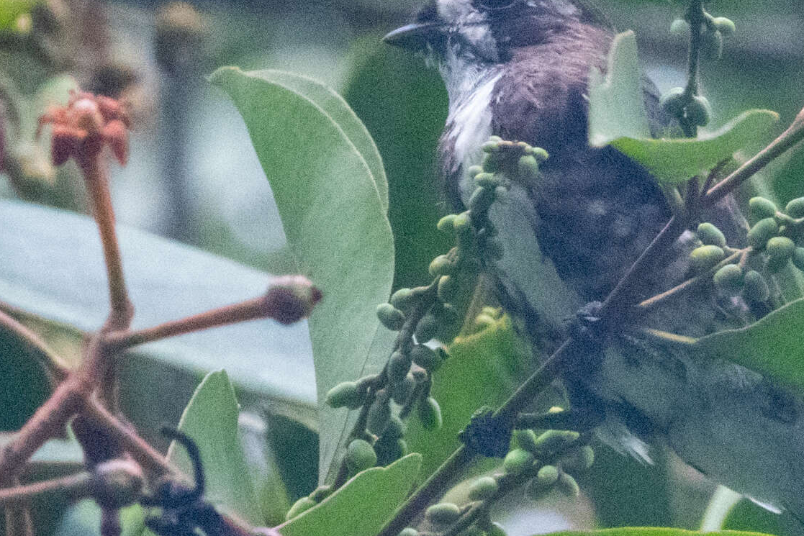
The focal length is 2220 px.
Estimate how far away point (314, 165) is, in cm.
25.8
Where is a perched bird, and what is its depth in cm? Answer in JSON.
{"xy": [598, 238], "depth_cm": 30.1}
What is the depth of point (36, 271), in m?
0.30
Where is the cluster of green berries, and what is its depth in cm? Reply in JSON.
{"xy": [430, 314], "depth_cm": 23.9}
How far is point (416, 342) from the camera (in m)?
0.24
